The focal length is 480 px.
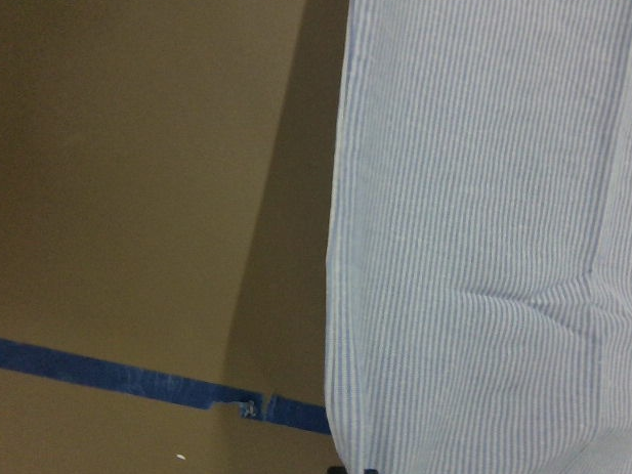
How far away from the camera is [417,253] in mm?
194

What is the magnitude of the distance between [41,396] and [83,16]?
134 millimetres

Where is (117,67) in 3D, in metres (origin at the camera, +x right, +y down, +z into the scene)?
(-0.070, -0.060, 0.170)

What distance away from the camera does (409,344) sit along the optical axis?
189 millimetres

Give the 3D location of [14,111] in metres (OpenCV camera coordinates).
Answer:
(-0.103, -0.043, 0.164)

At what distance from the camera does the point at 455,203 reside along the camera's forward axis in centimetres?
19.9

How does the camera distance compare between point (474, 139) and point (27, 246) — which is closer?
point (27, 246)

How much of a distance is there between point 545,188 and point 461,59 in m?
0.066

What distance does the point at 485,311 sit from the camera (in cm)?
19.9

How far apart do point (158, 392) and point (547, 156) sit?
186 millimetres

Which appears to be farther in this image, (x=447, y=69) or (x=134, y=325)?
(x=447, y=69)

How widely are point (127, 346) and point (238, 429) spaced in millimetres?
51

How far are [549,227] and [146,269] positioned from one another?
167 millimetres

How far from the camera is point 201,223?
175mm

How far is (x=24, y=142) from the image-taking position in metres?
0.164

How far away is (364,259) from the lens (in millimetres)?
185

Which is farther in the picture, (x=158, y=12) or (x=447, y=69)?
(x=447, y=69)

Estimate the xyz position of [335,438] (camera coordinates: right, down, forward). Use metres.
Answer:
(0.006, 0.066, 0.154)

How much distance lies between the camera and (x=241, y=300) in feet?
0.584

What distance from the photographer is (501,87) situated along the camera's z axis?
7.93 inches

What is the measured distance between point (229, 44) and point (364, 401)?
13.7cm
